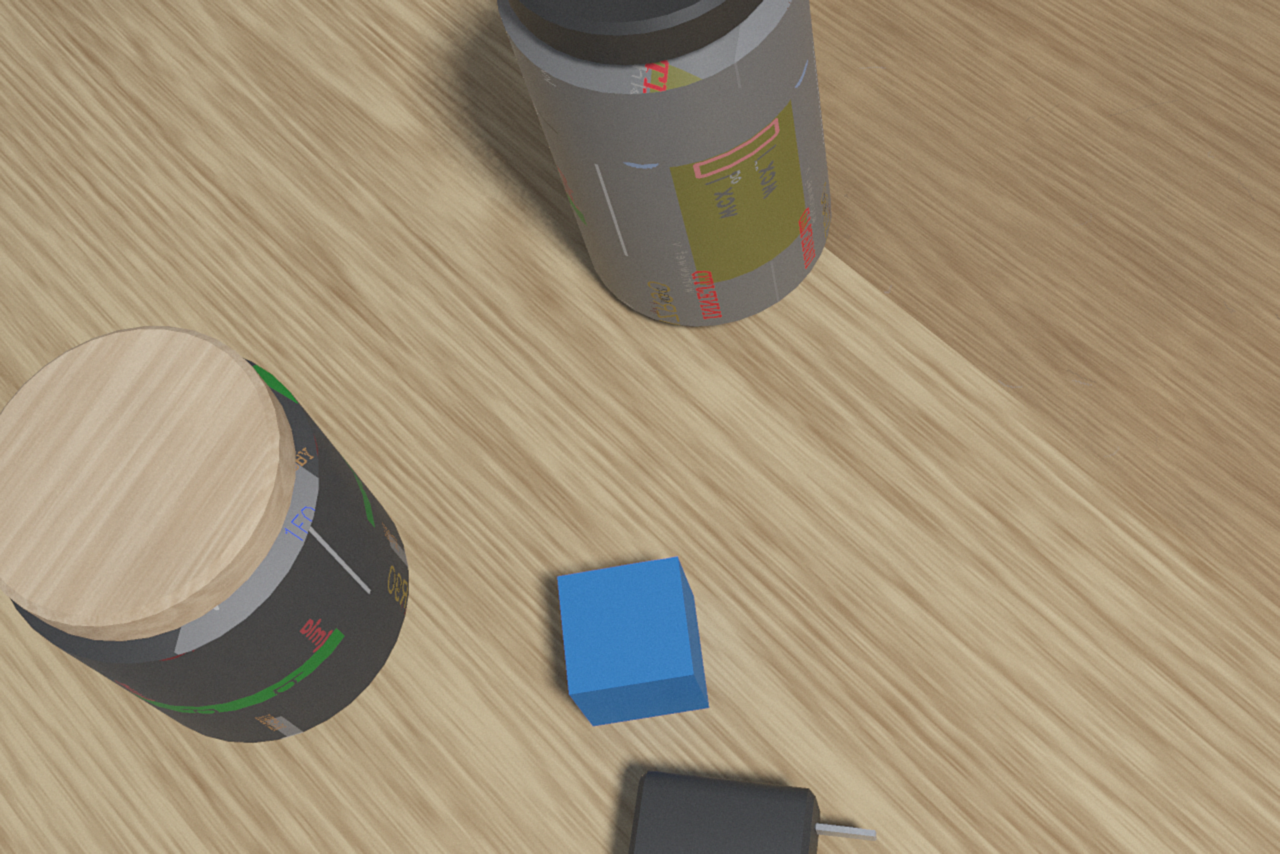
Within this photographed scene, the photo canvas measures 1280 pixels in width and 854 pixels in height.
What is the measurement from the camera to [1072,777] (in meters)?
0.427

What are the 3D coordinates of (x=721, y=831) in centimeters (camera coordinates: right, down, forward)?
(2.0, 9.9, 40.8)

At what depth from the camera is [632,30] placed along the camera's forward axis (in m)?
0.373

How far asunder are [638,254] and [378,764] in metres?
0.158

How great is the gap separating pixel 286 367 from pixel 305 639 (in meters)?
0.124

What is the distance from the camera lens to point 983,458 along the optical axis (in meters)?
0.467

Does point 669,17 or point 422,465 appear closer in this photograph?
point 669,17

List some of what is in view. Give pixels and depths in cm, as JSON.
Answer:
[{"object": "cube", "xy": [632, 642], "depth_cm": 42.7}]

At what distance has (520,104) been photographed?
54.5 centimetres

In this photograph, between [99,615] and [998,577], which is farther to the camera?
[998,577]

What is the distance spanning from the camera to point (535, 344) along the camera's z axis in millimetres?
506

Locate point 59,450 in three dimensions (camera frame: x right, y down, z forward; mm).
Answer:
(-138, 6, 396)

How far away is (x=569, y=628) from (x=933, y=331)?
0.469 feet

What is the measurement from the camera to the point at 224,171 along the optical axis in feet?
1.814

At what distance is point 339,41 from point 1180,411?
303 mm

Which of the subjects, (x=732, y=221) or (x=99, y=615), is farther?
(x=732, y=221)

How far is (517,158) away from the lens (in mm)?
536

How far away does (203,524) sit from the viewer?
1.251 ft
